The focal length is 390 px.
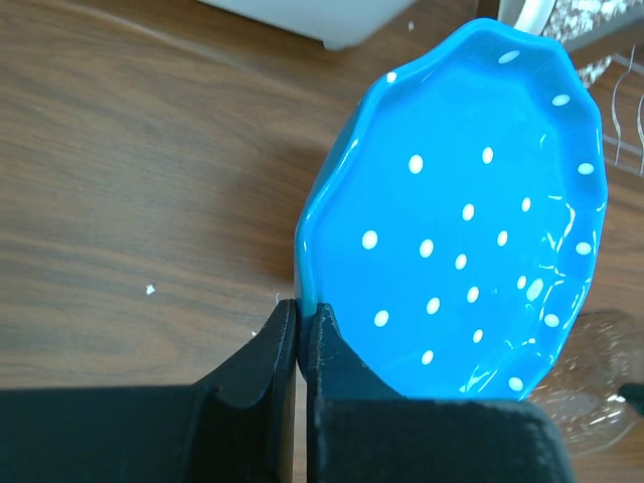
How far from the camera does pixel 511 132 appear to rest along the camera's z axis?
0.19 m

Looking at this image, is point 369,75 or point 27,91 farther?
point 369,75

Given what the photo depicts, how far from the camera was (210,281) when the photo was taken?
311mm

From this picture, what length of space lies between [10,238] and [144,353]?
12.1 cm

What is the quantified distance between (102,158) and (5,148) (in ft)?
0.19

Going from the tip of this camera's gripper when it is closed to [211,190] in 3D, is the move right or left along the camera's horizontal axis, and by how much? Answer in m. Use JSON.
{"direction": "left", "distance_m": 0.084}

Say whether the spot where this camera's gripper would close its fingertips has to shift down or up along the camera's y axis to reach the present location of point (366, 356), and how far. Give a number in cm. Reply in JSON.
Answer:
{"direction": "down", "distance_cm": 2.4}

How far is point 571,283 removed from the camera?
22.8 cm

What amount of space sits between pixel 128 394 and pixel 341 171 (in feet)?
0.35

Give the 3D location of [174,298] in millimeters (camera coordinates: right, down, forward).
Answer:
(-119, 42, 303)

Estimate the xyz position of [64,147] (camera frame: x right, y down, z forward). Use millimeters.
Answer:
(-188, -69, 276)

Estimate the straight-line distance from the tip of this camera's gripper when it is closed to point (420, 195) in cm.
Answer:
6.7

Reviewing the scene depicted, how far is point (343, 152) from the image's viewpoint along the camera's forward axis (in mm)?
130

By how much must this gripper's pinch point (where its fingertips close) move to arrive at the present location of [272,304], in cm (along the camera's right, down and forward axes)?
(-3.9, 2.5, 17.9)

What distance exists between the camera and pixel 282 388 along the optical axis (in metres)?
0.07

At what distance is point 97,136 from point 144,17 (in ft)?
0.32

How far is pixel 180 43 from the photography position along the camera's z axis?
0.30 metres

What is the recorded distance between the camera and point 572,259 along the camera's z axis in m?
0.23

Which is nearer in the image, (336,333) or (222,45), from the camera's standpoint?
(336,333)

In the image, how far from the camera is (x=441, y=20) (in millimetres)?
370

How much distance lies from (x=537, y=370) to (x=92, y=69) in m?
0.36

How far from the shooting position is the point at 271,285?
326 mm

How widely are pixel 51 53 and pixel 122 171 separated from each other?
0.299 ft

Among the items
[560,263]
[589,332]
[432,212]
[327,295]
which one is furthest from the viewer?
[589,332]

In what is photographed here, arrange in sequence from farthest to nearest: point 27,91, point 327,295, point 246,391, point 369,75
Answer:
point 369,75 → point 27,91 → point 327,295 → point 246,391

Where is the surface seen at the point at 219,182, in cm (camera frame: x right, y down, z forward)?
(-8.6, -4.9, 31.1)

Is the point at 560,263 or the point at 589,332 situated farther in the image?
the point at 589,332
